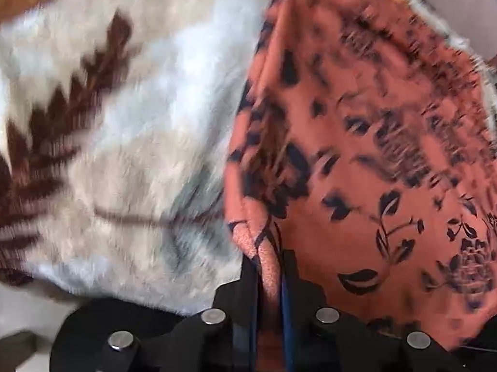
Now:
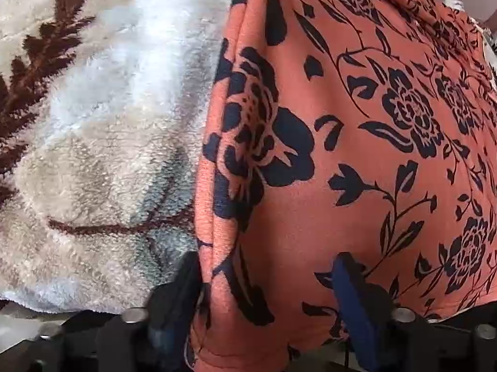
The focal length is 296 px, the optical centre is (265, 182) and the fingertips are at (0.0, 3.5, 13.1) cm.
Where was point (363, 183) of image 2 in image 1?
[352, 205]
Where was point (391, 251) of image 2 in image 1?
[391, 261]
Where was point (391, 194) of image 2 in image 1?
[376, 216]
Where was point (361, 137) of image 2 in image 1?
[353, 168]
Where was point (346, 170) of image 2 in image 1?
[338, 194]
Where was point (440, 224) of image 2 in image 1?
[432, 243]
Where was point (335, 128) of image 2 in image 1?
[331, 159]
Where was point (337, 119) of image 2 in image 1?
[334, 151]
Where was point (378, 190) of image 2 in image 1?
[365, 212]
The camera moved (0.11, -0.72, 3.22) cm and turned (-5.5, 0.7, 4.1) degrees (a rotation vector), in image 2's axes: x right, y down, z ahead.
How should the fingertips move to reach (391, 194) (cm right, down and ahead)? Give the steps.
Match in image 1: (376, 216)
Lens distortion: small
Without the rotation = (376, 216) rotated by (5.5, -0.7, -4.1) degrees = (372, 180)
Parallax in x = 372 - 391 = -19 px
Pixels from centre = 372 - 265 = 107 px
Depth = (focal length * move right - pixels from centre * move ahead) / parallax = (296 * 0.11 - 107 * 3.22) / (-19) = (32.56 - 344.54) / (-19) = -311.98 / (-19) = 16.4 cm
Right of the camera ≈ 7.4 cm
Down from the camera ≈ 0.7 cm
From the fingertips = (right, down, depth) - fingertips = (7.4, 0.7, 16.4) - (0.0, 3.5, 13.1) = (7.4, -2.8, 3.3) cm
Between the fingers? no
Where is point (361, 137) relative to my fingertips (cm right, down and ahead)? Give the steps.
Match in image 1: (353, 168)
Lens distortion: too large to triangulate
Estimated depth ≈ 15.0 cm
Right of the camera ≈ 5.1 cm
Down from the camera ≈ -2.4 cm
From the fingertips = (right, down, depth) - fingertips = (5.1, -2.4, 15.0) - (0.0, 3.5, 13.1) = (5.1, -5.9, 1.9) cm
Between the fingers? no
